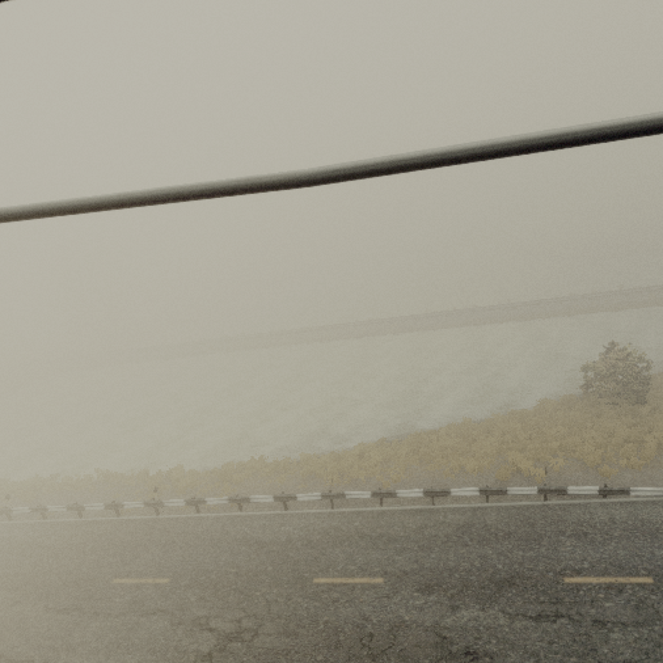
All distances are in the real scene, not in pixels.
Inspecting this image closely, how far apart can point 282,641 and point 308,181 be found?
42.9 ft

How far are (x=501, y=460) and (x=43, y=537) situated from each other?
2016 centimetres

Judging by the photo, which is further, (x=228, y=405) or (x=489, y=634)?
(x=228, y=405)

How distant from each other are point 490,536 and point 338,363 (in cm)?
2612

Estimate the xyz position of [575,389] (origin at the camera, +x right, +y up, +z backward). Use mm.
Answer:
(14416, -3460, -23909)

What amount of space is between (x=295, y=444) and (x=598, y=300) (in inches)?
1322

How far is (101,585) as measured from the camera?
14.6 metres

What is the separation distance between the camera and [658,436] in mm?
16898

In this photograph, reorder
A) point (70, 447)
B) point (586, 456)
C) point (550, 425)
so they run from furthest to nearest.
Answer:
point (70, 447) → point (550, 425) → point (586, 456)

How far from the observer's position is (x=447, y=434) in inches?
841

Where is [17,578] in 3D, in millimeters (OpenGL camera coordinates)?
(-11763, -9314, -15848)

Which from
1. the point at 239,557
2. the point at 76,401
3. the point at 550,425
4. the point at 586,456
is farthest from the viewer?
the point at 76,401

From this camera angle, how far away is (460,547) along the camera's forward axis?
13.2 m

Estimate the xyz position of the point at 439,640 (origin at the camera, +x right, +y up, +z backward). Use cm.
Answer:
(279, -796, -1029)

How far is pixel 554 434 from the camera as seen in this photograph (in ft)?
62.3

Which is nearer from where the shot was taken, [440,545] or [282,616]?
[282,616]

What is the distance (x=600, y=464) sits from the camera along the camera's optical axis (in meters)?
16.3

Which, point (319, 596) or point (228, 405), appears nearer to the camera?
point (319, 596)
